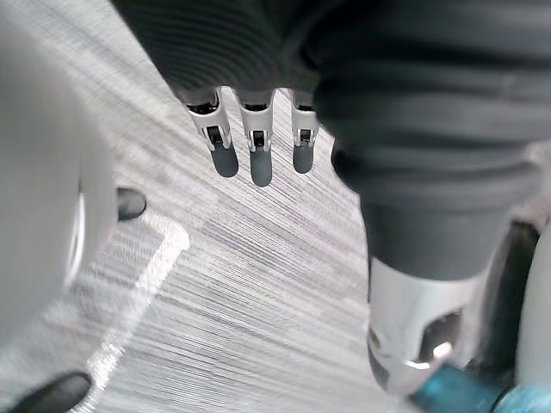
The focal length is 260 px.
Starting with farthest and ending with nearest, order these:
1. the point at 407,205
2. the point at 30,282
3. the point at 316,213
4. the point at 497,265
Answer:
the point at 497,265 → the point at 316,213 → the point at 30,282 → the point at 407,205

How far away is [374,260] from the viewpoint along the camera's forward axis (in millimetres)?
70

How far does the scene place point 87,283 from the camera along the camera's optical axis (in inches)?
17.81

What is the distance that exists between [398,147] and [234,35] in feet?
0.15

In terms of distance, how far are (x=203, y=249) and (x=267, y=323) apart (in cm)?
23.6

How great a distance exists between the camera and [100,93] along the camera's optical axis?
456 mm

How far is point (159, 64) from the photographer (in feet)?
0.25

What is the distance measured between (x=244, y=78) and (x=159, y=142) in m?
0.49

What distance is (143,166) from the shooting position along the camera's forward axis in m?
0.49

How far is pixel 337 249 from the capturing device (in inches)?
27.96

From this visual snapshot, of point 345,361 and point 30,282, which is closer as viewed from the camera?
point 30,282

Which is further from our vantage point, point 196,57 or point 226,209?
point 226,209

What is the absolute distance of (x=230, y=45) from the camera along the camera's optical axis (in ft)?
0.21

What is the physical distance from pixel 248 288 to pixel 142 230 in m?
0.26

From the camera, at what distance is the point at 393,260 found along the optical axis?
0.211 feet

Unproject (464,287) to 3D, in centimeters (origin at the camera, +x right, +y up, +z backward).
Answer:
(4.3, -1.8, -6.1)

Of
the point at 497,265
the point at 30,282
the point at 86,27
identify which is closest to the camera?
the point at 30,282

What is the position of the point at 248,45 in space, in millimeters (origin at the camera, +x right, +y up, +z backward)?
(-8, 40, -63)

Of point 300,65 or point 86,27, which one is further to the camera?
point 86,27

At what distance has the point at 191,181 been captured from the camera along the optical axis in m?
0.53

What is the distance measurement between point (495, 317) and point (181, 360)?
117.1 centimetres

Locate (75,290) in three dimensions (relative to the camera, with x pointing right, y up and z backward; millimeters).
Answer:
(-357, -134, -445)

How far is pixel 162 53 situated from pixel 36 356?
0.58 meters
